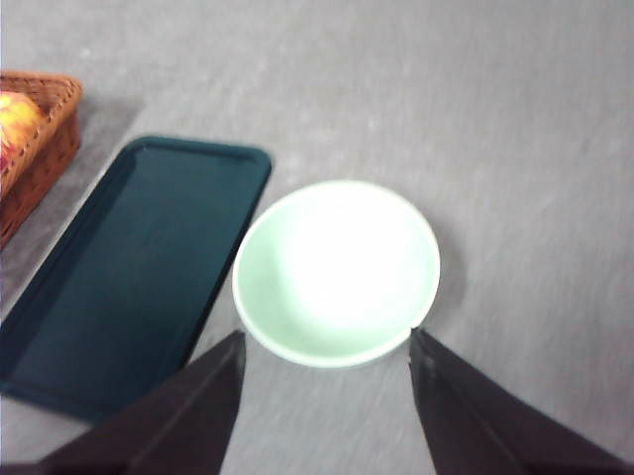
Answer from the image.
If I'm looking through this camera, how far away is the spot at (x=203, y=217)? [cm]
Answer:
The depth is 39.4 centimeters.
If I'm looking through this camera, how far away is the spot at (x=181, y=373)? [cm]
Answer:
The depth is 9.8 centimeters.
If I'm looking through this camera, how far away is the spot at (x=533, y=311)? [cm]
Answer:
The depth is 31.1 centimeters.
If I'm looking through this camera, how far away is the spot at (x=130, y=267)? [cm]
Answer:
The depth is 37.5 centimeters.
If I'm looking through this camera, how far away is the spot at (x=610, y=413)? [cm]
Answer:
The depth is 26.9 centimeters.
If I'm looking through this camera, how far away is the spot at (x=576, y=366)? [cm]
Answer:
The depth is 28.7 centimeters.
